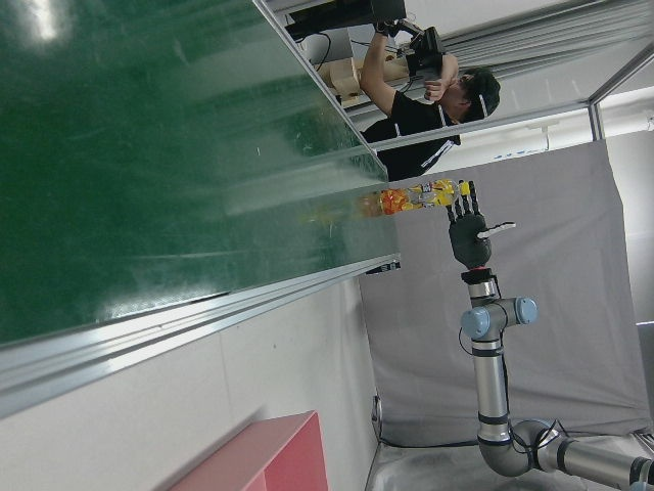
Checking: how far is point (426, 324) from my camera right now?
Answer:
~1.74 meters.
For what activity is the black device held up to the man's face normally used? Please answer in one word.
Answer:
Filming
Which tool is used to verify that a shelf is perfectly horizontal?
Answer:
A spirit level
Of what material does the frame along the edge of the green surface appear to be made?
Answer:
The frame appears to be made of metal.
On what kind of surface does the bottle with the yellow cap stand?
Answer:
It stands on a smooth, glossy green tabletop.
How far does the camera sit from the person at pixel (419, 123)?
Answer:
~1.96 meters.
